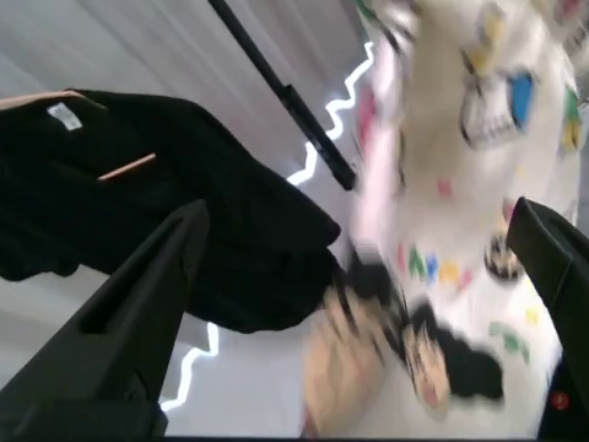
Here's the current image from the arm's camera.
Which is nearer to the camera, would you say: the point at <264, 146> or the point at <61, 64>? point at <61, 64>
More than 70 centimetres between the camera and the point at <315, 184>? Yes
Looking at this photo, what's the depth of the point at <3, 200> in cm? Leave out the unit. 47.9
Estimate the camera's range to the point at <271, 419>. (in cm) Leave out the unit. 116.5
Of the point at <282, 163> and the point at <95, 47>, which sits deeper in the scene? point at <282, 163>
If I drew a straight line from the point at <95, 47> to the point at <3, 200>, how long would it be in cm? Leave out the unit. 74.8
